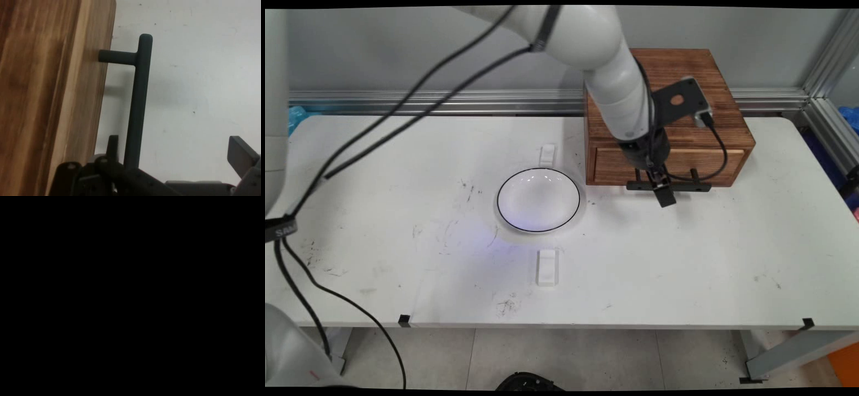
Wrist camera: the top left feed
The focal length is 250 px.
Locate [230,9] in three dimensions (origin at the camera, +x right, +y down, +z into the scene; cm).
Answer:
(13.8, -12.3, 34.7)

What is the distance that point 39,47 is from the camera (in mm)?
193

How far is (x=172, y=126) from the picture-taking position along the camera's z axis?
1.032ft

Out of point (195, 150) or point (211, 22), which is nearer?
point (195, 150)

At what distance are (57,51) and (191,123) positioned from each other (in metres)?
0.194

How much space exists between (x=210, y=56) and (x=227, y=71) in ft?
0.101

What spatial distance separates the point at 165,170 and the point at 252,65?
0.584 ft

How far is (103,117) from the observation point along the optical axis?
0.325m

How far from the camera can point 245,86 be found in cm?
32.0

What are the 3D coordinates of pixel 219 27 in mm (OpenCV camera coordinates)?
(122, -96, 342)

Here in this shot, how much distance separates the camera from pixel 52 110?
18.0cm

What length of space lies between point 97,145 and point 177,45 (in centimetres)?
17.4

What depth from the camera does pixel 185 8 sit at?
1.159 feet

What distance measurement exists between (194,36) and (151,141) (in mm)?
156

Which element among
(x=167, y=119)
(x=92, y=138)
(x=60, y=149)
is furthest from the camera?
(x=167, y=119)

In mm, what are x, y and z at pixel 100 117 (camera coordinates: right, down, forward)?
(-40, 26, 325)

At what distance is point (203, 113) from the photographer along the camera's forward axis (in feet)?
1.036

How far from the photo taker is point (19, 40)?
0.196 meters

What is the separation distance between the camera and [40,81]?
186mm

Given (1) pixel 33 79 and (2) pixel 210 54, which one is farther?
(2) pixel 210 54

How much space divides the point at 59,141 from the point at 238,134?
224mm

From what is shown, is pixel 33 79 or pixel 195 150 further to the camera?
pixel 195 150

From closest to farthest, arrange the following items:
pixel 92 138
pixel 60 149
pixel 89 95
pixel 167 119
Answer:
pixel 60 149 < pixel 89 95 < pixel 92 138 < pixel 167 119
